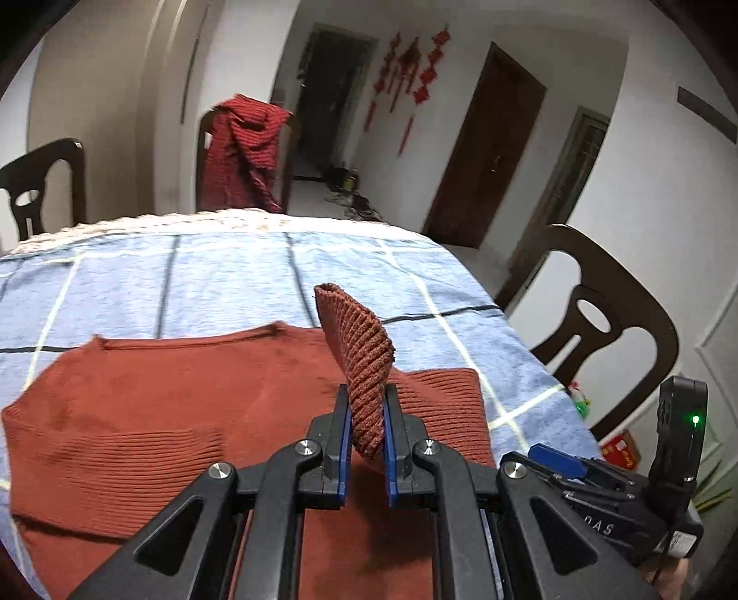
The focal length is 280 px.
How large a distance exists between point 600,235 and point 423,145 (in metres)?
1.711

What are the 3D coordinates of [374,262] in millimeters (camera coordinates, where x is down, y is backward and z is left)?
(-78, -407, -15)

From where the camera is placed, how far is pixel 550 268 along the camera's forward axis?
1.206 m

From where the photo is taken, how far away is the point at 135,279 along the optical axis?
25.0 cm

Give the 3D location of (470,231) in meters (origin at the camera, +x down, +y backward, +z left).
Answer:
(-0.886, -2.711, -1.097)

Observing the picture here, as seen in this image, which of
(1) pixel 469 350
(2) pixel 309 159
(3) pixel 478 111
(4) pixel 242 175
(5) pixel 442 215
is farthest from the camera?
(2) pixel 309 159

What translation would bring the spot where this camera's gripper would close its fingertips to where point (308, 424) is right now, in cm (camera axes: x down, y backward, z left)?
(4.6, -7.0, 4.2)

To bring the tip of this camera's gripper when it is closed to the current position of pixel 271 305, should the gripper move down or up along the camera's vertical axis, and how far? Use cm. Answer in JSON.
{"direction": "up", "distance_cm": 4.7}

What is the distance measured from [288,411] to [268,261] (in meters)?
0.206

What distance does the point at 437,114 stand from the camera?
1.860 m

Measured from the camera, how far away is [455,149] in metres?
1.932

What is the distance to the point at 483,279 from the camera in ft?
7.794

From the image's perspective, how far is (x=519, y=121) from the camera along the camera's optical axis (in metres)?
1.933

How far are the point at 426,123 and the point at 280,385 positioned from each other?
251.4cm

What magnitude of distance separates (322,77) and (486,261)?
9.563ft

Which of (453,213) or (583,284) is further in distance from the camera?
(453,213)

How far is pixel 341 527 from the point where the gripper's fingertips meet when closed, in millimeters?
104

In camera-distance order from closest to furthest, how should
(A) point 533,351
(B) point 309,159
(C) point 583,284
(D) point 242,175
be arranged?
(C) point 583,284, (A) point 533,351, (D) point 242,175, (B) point 309,159

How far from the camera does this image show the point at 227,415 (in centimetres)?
18.6

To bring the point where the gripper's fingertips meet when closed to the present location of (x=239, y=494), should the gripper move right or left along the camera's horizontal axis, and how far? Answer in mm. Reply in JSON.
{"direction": "left", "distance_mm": 32}

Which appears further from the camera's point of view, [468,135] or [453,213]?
[453,213]

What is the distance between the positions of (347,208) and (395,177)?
54.8 centimetres

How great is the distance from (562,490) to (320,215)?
254.0 centimetres

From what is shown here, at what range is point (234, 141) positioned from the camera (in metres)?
0.778

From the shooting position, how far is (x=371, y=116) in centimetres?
259.4

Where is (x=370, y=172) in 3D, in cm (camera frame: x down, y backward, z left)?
(-154.4, -277.0, -5.9)

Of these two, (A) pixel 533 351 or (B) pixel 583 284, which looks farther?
(A) pixel 533 351
